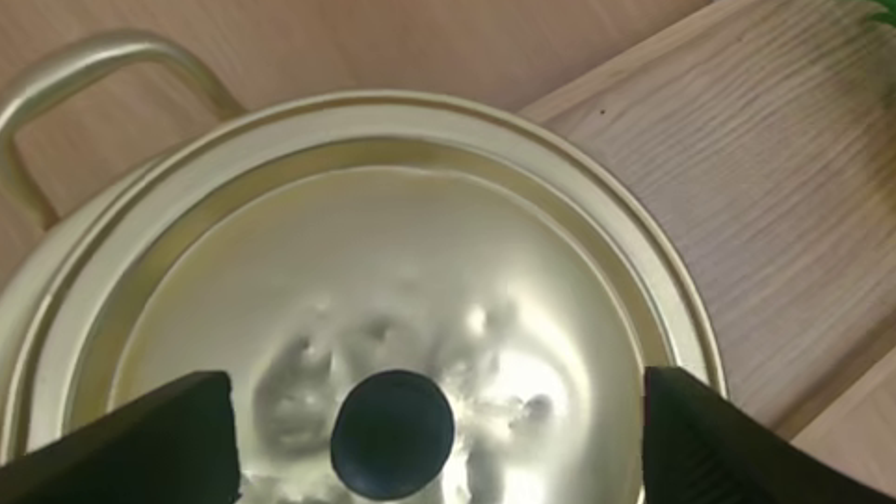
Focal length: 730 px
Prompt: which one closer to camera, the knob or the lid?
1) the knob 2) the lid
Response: 1

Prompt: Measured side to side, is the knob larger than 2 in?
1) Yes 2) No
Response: 2

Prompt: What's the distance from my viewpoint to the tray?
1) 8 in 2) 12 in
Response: 2

